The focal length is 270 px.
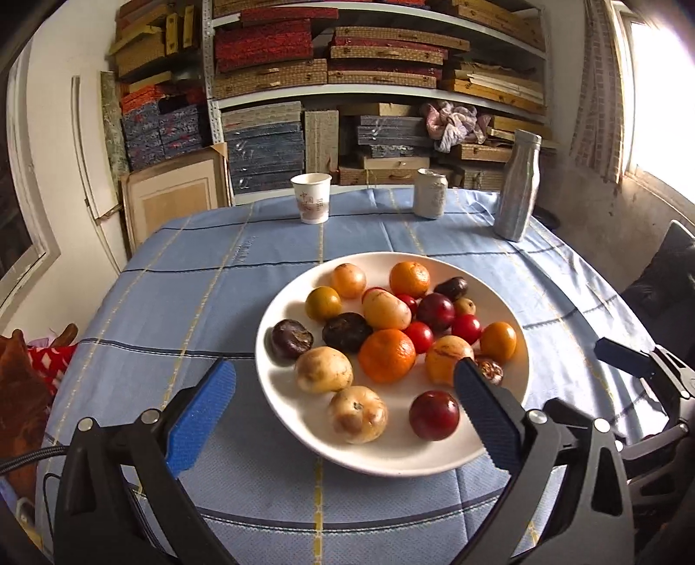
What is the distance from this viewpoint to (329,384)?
186 millimetres

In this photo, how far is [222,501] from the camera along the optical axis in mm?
140

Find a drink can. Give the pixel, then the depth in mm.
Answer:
[430,194], 463 mm

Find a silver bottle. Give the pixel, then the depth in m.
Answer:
(519, 185), 0.376 m

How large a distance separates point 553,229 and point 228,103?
190.3 cm

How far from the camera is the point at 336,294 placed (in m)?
0.267

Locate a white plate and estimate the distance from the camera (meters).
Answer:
[296,417], 0.176 meters

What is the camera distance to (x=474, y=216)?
0.514 meters

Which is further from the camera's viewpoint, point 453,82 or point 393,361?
point 453,82

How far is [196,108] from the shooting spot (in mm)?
987

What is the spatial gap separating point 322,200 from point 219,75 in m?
1.059

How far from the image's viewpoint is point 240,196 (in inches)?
50.14

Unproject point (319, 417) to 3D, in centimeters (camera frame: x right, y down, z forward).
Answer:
(-1.9, 10.2, 19.1)

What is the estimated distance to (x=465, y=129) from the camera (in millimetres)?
1077

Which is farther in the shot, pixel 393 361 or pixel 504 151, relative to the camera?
pixel 504 151

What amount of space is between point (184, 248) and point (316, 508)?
1.542 feet

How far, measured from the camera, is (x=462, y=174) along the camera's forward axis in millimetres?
1230

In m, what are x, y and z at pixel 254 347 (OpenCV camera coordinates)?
(-0.094, 0.064, 0.266)

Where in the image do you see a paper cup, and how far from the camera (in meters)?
[311, 198], 0.455 meters

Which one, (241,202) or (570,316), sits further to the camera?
(241,202)

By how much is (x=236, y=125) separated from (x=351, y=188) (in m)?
0.673
